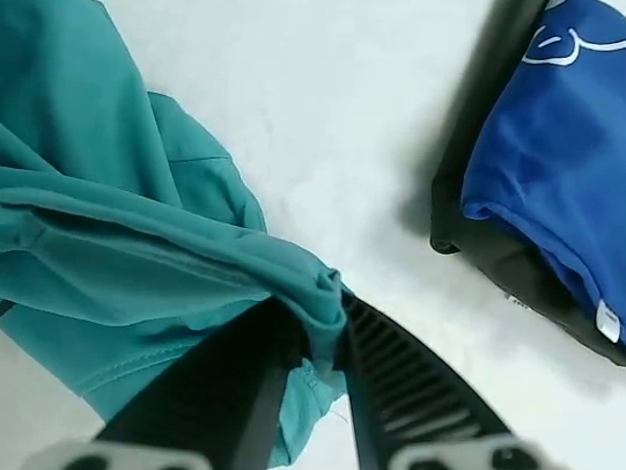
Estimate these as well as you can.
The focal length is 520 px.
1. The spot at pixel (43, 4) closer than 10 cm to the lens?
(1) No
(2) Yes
1
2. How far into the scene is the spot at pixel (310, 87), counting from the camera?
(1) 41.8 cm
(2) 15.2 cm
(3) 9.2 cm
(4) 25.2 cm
4
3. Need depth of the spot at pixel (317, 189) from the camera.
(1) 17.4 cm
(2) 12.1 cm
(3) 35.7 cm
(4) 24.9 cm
4
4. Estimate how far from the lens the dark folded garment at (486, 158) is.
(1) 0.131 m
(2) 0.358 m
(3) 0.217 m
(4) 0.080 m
3
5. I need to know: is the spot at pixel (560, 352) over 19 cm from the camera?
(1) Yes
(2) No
1
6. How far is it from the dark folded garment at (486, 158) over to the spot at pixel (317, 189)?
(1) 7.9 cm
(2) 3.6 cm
1
